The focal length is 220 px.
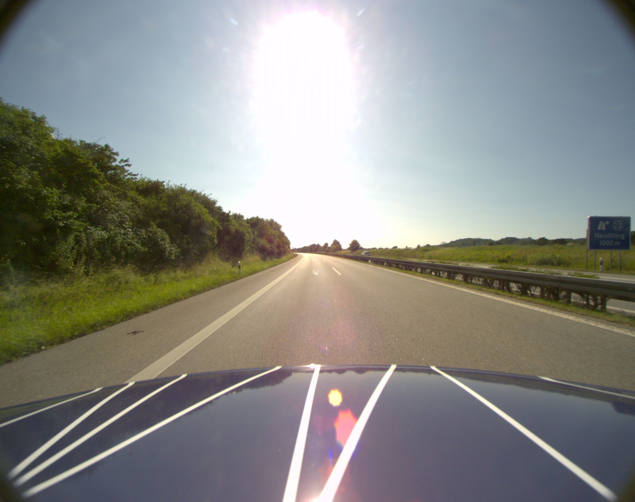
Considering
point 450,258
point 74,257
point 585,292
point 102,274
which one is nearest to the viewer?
point 585,292

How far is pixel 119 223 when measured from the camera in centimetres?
1225

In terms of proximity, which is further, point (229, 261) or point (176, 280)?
point (229, 261)

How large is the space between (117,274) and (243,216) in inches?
1278

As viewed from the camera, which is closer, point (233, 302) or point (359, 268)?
point (233, 302)

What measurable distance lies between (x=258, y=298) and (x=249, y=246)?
27128 millimetres

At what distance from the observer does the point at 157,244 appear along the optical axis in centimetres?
1268

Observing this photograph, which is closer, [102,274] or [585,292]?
[585,292]

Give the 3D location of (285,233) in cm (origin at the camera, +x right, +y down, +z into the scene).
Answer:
(-1033, -619, 6992)

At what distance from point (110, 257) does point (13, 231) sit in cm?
359

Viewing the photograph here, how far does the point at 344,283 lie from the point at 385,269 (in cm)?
838

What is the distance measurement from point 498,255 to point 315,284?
2733 centimetres

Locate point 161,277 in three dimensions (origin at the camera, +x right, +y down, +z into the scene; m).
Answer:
(-8.67, 1.34, 12.31)

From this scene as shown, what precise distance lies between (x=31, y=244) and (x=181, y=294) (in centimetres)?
541

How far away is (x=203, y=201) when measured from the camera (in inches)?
907

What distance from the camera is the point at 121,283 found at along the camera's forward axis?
9.62m

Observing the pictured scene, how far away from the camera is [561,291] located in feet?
18.1

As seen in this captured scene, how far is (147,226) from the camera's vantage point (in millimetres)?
13389

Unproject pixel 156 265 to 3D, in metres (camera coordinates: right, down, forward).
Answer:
(-9.53, 0.70, 13.07)

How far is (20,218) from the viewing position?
700 centimetres

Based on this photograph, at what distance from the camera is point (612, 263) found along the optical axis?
17606 mm

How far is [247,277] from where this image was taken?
1476 cm

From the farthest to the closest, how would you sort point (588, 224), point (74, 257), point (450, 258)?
point (450, 258)
point (588, 224)
point (74, 257)
